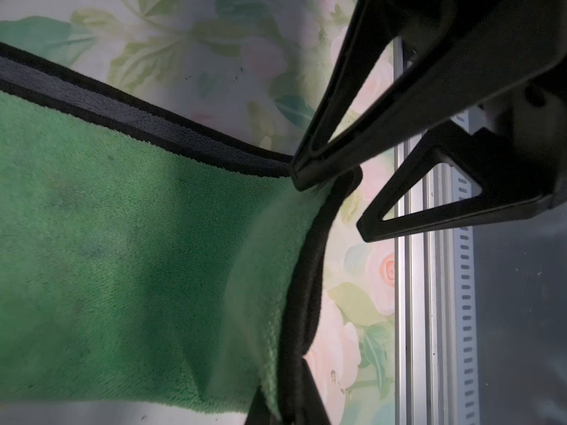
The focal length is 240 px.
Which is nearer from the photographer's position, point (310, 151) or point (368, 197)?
point (310, 151)

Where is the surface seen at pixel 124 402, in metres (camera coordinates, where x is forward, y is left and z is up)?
(0.128, 0.086, -0.097)

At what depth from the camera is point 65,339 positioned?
12.1cm

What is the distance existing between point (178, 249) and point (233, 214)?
3.9cm

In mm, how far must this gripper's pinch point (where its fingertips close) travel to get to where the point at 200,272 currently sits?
81

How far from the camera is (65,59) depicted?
0.444ft

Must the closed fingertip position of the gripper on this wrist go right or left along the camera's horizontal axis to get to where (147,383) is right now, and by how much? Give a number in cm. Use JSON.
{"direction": "left", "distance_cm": 7.7}

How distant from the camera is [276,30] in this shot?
19.5cm

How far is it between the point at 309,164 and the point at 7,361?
16.6 centimetres

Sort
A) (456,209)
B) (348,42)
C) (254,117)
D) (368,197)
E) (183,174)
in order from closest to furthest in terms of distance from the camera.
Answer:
(348,42) < (456,209) < (183,174) < (254,117) < (368,197)

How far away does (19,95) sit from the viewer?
12.5cm

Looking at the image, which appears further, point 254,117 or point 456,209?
point 254,117

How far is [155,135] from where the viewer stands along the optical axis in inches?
5.90

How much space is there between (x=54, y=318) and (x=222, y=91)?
156 millimetres

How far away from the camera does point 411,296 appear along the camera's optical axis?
23.1 centimetres

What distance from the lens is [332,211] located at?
107mm

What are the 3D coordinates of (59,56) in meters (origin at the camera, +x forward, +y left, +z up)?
(0.134, 0.122, 0.079)

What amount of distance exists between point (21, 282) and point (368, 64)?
0.611ft

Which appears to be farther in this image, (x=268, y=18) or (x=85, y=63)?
(x=268, y=18)

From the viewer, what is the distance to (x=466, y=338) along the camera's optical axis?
261 millimetres

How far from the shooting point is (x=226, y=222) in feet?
0.527

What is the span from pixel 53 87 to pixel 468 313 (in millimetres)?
401

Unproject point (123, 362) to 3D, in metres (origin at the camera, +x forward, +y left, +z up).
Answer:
(0.129, 0.087, -0.077)

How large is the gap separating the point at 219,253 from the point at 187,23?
0.483 ft

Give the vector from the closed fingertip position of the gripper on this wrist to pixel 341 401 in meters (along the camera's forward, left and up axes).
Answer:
(0.092, -0.045, -0.089)

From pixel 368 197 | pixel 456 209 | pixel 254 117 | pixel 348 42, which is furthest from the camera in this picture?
pixel 368 197

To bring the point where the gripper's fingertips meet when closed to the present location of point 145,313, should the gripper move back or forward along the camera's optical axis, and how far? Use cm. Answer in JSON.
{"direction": "forward", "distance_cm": 4.3}
